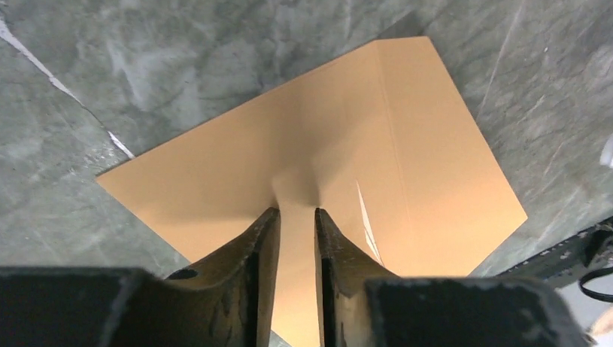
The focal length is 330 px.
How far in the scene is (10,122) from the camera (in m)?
0.096

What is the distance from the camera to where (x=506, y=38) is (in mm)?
132

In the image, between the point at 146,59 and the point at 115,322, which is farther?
the point at 146,59

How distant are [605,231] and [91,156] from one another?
0.407m

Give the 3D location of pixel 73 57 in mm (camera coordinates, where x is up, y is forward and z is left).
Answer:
(32, 91, 65)

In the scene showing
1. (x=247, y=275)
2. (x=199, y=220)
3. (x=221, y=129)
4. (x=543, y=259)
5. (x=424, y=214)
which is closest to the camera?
(x=247, y=275)

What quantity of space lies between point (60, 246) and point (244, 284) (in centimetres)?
10.7

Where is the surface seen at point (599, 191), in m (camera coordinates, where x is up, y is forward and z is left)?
(-0.014, 0.253, -0.234)

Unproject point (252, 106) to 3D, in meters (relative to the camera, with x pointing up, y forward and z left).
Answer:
(0.024, 0.116, 0.019)

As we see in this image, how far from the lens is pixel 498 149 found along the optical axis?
177mm

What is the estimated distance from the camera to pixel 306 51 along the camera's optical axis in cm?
11.0

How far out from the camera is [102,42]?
9.1 centimetres

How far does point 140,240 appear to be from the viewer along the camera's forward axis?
0.139 meters

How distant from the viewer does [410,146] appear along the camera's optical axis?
0.503 feet

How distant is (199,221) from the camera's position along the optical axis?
14.2 centimetres

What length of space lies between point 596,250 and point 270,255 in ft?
1.220

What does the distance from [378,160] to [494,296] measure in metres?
0.122

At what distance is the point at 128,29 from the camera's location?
91 mm

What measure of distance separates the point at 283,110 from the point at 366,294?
0.095 metres

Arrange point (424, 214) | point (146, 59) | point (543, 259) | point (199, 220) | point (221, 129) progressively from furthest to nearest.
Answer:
point (543, 259) → point (424, 214) → point (199, 220) → point (221, 129) → point (146, 59)

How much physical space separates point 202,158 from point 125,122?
0.028 meters

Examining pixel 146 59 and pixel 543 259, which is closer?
pixel 146 59

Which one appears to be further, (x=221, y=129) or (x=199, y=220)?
(x=199, y=220)
